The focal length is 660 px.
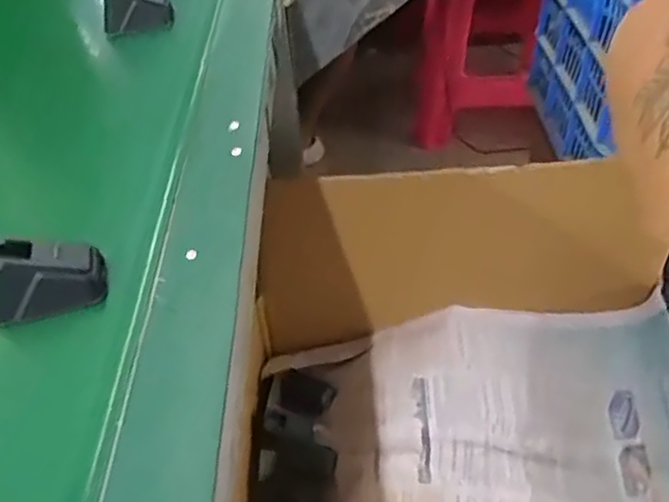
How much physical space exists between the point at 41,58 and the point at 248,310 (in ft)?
2.04

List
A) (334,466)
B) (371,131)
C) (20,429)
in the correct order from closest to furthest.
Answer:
(334,466)
(20,429)
(371,131)

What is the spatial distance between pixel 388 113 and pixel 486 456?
3.595 feet

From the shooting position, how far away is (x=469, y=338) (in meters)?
0.81

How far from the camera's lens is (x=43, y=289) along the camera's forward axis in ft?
1.22

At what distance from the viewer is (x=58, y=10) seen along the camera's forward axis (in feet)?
3.82

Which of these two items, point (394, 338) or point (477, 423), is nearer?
point (477, 423)

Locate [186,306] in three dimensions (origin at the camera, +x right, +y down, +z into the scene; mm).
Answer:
(-88, 33, 385)

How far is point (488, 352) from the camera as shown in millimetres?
798

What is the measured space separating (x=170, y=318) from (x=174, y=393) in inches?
1.87

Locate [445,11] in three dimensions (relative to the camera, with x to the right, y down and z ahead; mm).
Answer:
(245, -529, 1501)

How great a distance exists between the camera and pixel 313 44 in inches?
34.67

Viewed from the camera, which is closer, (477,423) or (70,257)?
(70,257)

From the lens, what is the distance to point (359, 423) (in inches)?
31.43

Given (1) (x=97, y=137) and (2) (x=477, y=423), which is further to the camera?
(1) (x=97, y=137)

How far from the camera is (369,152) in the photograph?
1.71 metres

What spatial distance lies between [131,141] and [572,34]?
763 mm

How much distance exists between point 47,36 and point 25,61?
0.240 ft

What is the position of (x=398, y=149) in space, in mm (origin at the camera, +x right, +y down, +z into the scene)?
(159, -252, 1679)

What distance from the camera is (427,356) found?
79.7cm

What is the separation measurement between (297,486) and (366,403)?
5.58 inches

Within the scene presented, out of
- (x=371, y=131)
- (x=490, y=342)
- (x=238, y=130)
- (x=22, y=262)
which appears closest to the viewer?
(x=22, y=262)

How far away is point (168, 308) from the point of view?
382 mm
